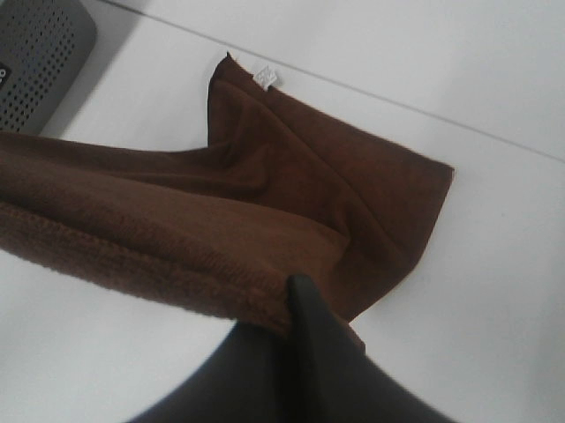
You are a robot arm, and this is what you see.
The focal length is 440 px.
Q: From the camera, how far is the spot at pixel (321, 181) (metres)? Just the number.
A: 0.503
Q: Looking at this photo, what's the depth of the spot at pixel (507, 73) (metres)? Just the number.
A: 0.526
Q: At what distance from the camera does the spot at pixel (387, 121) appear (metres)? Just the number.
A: 0.530
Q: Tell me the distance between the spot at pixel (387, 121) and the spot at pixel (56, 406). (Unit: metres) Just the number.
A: 0.488
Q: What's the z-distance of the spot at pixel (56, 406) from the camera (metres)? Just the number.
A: 0.476
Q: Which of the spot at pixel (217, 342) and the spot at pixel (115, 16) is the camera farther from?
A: spot at pixel (115, 16)
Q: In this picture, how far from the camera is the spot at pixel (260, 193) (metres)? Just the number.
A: 0.505
